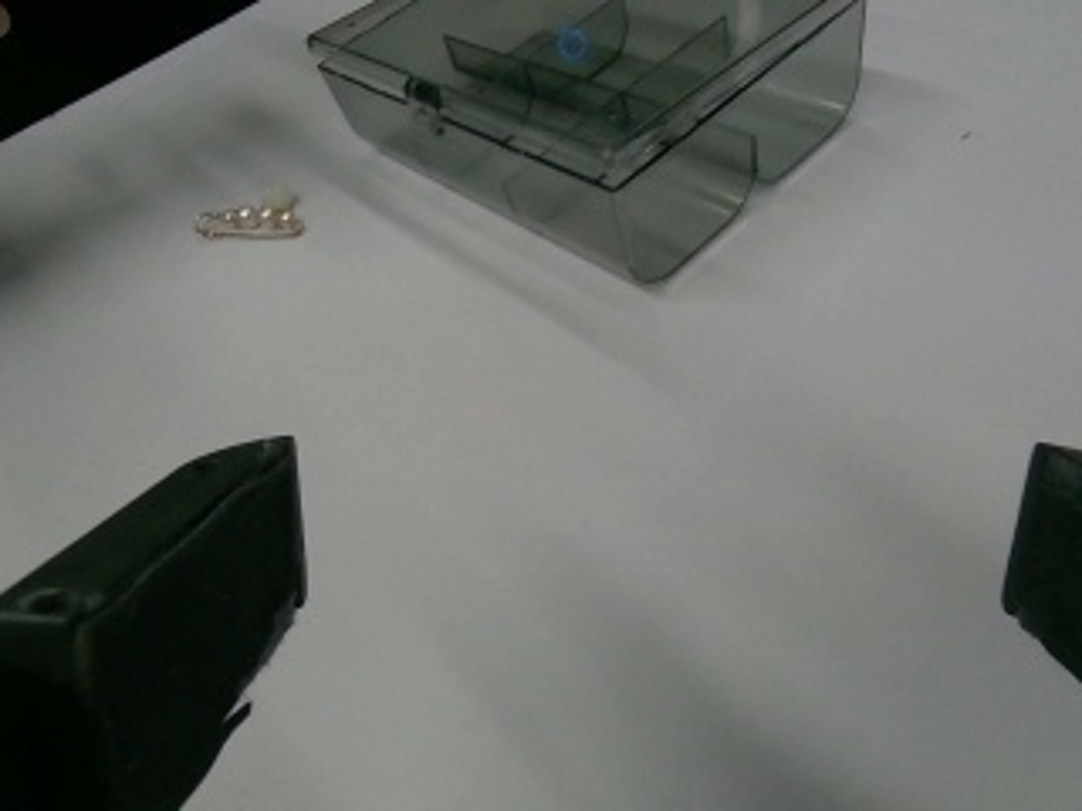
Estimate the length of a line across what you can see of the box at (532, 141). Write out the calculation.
Physical size: about 18.2 cm
Endpoints: (377, 141), (819, 141)
Size in the image = 819 - 377 = 442 px
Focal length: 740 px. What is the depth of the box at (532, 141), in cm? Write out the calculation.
Depth = focal length * physical size / size in the image = 740 * 18.2 / 442 = 30.5 cm
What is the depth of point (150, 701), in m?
0.060
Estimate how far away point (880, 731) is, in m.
0.151
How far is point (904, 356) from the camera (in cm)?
20.4
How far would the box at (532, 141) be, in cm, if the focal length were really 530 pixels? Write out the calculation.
Depth = focal length * physical size / size in the image = 530 * 18.2 / 442 = 21.8 cm
